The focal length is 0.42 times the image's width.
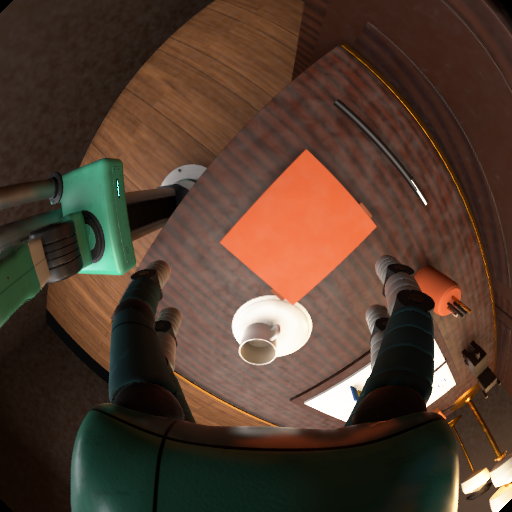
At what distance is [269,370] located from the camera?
0.724 metres

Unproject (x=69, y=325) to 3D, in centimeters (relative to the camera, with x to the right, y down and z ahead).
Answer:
(-244.5, 91.1, 192.1)

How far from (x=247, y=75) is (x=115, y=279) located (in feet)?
6.150

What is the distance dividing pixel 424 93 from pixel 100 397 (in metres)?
4.007

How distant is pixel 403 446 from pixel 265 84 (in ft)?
4.871

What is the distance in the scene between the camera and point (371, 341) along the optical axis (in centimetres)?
10.6

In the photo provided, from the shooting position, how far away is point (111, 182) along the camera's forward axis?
38.8 cm

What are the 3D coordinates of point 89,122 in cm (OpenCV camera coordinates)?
(-124.1, -99.5, 101.2)

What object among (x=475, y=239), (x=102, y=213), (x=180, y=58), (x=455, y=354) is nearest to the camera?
(x=102, y=213)

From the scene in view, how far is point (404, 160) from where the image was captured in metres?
0.450

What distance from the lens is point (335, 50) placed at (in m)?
0.361

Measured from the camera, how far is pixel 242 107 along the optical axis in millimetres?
1085

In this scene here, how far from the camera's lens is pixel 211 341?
695mm

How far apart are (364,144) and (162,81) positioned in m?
1.436

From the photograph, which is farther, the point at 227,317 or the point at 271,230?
the point at 227,317

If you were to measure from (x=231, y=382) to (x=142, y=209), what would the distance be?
2.717ft

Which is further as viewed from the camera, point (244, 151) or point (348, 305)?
point (348, 305)

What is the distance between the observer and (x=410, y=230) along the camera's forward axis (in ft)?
1.680

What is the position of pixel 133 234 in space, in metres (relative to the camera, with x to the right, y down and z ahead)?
(-0.500, -0.088, 0.766)

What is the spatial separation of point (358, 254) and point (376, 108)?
42.0 centimetres

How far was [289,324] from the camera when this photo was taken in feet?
2.043

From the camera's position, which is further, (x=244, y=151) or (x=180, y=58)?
(x=180, y=58)

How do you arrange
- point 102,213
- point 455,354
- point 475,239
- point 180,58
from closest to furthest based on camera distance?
point 102,213, point 475,239, point 455,354, point 180,58
